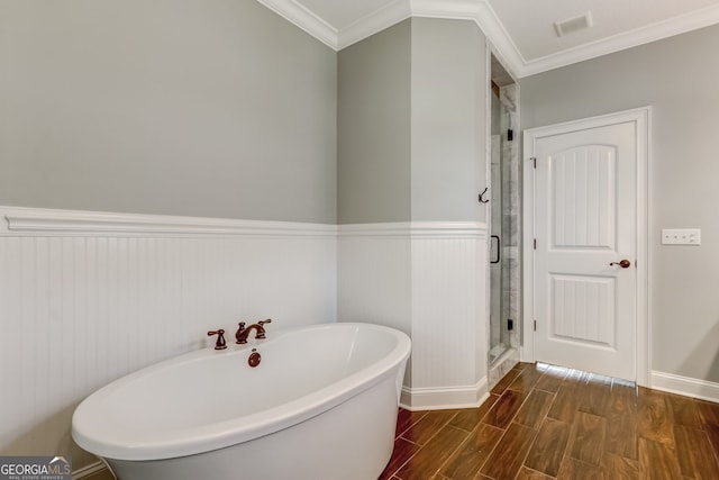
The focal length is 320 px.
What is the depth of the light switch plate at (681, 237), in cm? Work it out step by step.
Edges: (661, 236), (701, 236)
Physical size ≈ 28.1 cm
Apparent size = 701 − 661 = 40 px
Distance from the camera = focal length × physical size / apparent size = 320 × 28.1 / 40 = 224.8 cm
